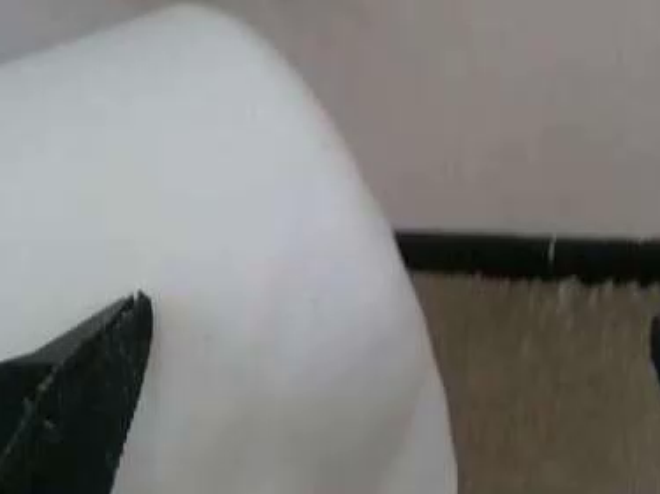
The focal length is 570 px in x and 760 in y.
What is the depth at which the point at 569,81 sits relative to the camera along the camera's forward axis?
43.2 centimetres

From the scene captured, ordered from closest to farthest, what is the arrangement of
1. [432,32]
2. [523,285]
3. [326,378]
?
[326,378] → [432,32] → [523,285]

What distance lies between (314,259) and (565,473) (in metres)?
0.462

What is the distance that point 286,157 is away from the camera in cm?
15.7

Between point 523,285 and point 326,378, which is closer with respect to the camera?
point 326,378

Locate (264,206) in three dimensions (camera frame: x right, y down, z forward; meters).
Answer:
(-0.017, -0.008, 0.151)

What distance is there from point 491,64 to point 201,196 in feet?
1.146

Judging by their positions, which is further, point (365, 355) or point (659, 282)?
point (659, 282)

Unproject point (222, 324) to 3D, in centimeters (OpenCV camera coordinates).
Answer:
(-2.7, 1.4, 14.0)

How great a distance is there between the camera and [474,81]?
46.5 centimetres

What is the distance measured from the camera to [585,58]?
0.412 meters

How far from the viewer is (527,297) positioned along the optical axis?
0.610m

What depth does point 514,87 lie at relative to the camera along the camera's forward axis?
1.491 ft

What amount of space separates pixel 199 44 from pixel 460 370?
0.494 meters

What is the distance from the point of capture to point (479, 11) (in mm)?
417

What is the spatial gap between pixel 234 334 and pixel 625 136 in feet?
1.340

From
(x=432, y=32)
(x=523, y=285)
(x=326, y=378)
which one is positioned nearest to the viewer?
(x=326, y=378)

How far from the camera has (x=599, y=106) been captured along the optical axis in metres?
0.438

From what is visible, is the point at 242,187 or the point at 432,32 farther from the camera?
the point at 432,32

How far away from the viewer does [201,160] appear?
0.496 ft

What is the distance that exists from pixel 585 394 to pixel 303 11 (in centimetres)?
37.4

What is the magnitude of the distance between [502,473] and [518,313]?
13.2 cm

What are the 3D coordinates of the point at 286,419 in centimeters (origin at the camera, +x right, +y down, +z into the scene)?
(-1.1, 3.2, 14.1)
